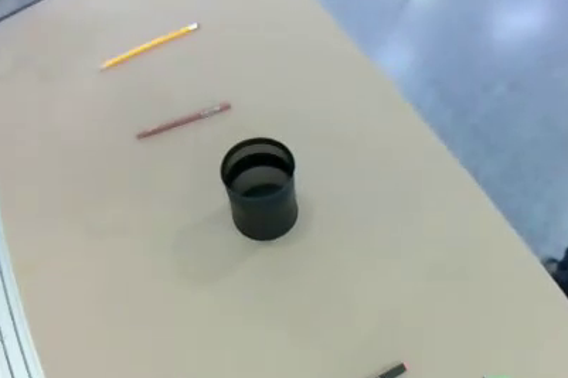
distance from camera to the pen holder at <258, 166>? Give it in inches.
23.8
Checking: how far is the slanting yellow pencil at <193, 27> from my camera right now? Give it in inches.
31.2
